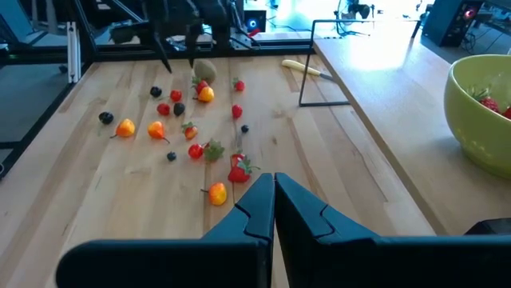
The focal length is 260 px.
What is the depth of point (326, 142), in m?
0.482
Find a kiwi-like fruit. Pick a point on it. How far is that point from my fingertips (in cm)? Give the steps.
Where the fingertips would meet: at (277, 188), depth ≈ 10.9 cm
Kiwi-like fruit: at (205, 69), depth ≈ 60.9 cm
Ahead = object depth - fingertip depth = 60.9 - 10.9 = 50.0 cm
Right of the fingertips ≈ -12.0 cm
Down from the fingertips ≈ -19.3 cm
Total distance = √(ahead² + right² + down²) = √(50.0² + (-12.0)² + (-19.3)²) = 54.9 cm
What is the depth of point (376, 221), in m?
0.361
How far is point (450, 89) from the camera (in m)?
0.222
